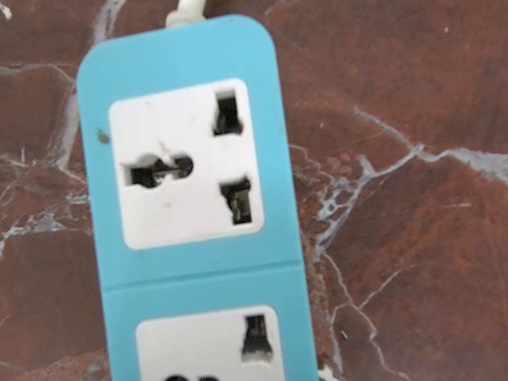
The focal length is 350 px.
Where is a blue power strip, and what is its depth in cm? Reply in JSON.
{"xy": [247, 269], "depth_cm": 8.1}
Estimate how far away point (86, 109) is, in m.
0.085
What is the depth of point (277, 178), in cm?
8.1
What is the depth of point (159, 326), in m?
0.083
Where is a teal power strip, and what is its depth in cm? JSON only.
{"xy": [205, 297], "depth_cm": 8.2}
